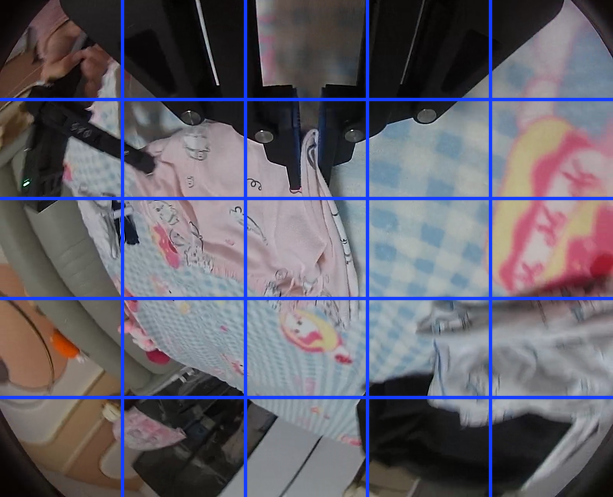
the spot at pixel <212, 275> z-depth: 36.2 cm
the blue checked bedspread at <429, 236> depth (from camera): 14.0 cm
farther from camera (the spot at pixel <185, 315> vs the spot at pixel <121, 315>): the spot at pixel <121, 315>
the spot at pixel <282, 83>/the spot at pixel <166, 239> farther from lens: the spot at pixel <166, 239>
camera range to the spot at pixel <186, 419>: 143.2 cm
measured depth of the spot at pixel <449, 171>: 11.0 cm
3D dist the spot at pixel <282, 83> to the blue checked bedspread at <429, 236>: 13.7 cm
